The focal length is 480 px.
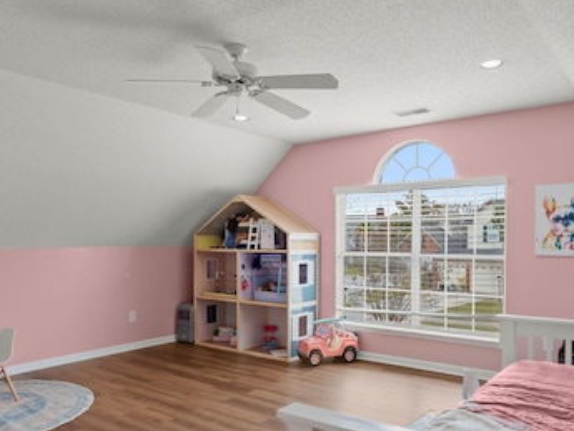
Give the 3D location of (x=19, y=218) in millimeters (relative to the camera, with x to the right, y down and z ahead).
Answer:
(-2326, 40, 4251)

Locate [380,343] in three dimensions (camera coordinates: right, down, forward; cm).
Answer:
(94, 130, 478)

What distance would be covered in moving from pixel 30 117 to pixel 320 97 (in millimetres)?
2082

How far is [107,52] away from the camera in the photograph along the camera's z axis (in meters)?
2.85

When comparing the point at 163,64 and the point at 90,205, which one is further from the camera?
the point at 90,205

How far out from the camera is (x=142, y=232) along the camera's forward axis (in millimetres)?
5339

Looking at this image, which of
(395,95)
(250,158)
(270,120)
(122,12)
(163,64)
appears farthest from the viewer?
(250,158)

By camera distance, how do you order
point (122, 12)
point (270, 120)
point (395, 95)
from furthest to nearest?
1. point (270, 120)
2. point (395, 95)
3. point (122, 12)

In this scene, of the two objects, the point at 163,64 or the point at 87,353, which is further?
the point at 87,353

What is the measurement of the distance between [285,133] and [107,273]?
241 centimetres

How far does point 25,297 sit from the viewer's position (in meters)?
4.55

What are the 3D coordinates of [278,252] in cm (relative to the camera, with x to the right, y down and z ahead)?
(-9, 39, 500)

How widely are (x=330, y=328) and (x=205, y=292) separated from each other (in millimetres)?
1717

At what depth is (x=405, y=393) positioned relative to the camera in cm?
376

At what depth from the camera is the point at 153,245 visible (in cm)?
567

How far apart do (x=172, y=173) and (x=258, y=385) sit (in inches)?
86.6

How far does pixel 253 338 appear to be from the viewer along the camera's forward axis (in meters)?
5.50

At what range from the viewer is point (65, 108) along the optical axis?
3.62 meters

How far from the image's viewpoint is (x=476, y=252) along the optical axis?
438cm

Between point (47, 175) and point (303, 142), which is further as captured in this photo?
point (303, 142)

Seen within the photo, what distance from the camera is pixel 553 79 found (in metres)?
3.29

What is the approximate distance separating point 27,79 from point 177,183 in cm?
188

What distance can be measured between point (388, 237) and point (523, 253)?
1291 mm
